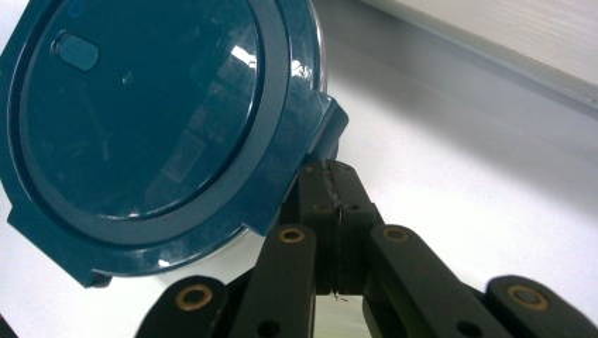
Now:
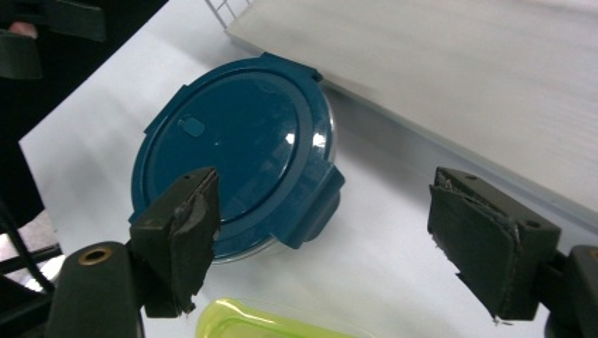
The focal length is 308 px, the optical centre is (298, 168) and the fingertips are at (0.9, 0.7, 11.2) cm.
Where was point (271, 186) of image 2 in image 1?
[231, 144]
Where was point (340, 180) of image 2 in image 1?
[342, 122]
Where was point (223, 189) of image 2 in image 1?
[150, 156]
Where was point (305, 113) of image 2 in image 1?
[268, 12]
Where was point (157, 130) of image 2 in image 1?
[16, 67]
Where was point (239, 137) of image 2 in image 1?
[160, 63]
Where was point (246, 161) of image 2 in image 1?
[181, 104]
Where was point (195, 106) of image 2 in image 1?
[73, 13]
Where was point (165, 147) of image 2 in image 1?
[39, 94]
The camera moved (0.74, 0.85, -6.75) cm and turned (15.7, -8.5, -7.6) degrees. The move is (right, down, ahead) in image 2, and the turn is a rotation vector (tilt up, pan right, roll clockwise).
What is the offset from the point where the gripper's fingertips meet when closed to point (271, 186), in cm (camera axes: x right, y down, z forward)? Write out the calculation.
In image 1: (231, 144)
Lens distortion: small
Corrected for the turn = (231, 144) rotated by (-15.7, 8.5, 7.6) degrees = (275, 223)
Shift in y = 223 - 186 = 37 px
Pixels from centre = 223 - 168 = 55 px
Depth = (focal length * move down - pixels from centre * move ahead) / shift = (308 * 0.85 - 55 * (-6.75)) / 37 = (261.8 - (-371.25)) / 37 = 633.05 / 37 = 17.1 cm
Right of the camera = (x - centre x) * depth / focal length = (271 - 298) * 17.1 / 308 = -1.5 cm
Down from the camera = (y - centre y) * depth / focal length = (186 - 168) * 17.1 / 308 = 1.0 cm
Offset = (right, down, depth) - fingertips = (-1.5, 1.0, 17.1) - (0.9, 0.7, 11.2) = (-2.4, 0.3, 5.9) cm
Between the fingers? no
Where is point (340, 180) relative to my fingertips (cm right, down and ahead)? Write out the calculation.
In image 1: (342, 122)
Lens distortion: small
Corrected for the turn = (342, 122) rotated by (-15.7, 8.5, 7.6) degrees = (390, 216)
Shift in x = 390 - 340 = 50 px
Pixels from centre = 390 - 298 = 92 px
Depth = (focal length * move right - pixels from centre * move ahead) / shift = (308 * 0.74 - 92 * (-6.75)) / 50 = (227.92 - (-621)) / 50 = 848.92 / 50 = 17.0 cm
Right of the camera = (x - centre x) * depth / focal length = (340 - 298) * 17.0 / 308 = 2.3 cm
Down from the camera = (y - centre y) * depth / focal length = (180 - 168) * 17.0 / 308 = 0.7 cm
Offset = (right, down, depth) - fingertips = (2.3, 0.7, 17.0) - (0.9, 0.7, 11.2) = (1.4, 0.0, 5.8) cm
Between the fingers? no
